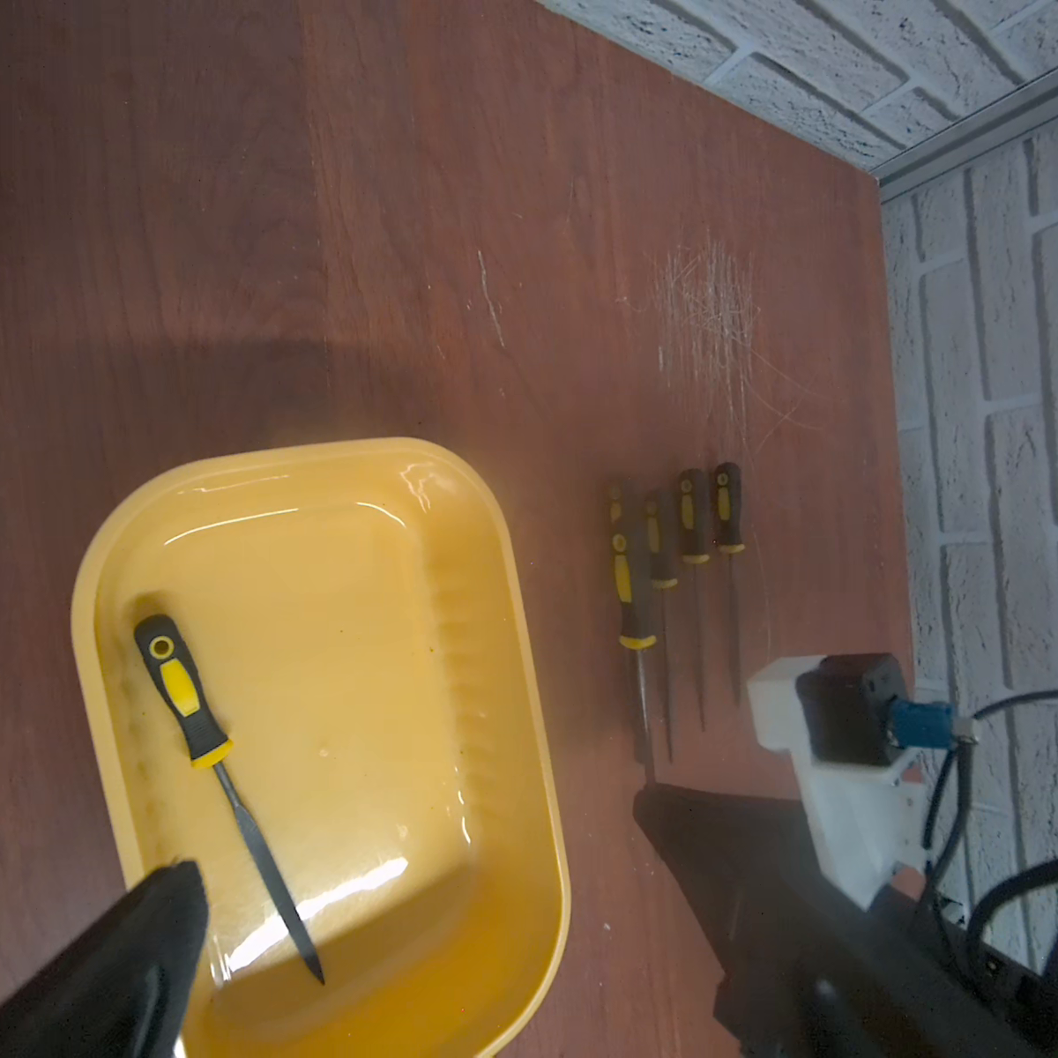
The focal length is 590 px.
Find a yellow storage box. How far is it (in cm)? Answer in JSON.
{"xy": [366, 687], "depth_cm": 29.4}
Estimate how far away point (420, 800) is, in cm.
30.7
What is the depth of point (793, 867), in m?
0.24
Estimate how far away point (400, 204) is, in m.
0.32
